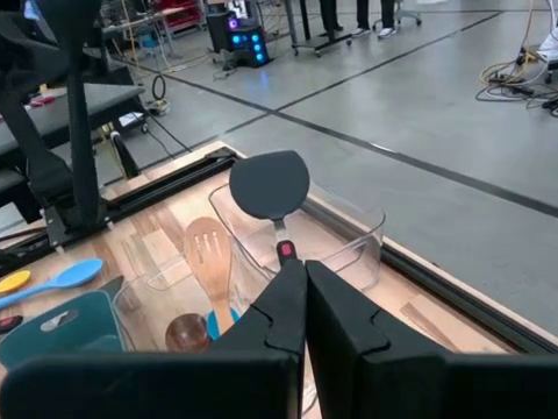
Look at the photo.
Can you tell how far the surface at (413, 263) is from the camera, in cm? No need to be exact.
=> Approx. 53cm
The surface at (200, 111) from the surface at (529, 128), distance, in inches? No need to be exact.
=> Approx. 115in
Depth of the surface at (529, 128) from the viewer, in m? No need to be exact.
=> Approx. 2.47m
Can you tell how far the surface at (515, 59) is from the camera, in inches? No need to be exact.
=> Approx. 134in
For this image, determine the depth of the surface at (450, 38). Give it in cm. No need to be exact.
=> Approx. 440cm
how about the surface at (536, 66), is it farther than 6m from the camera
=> No
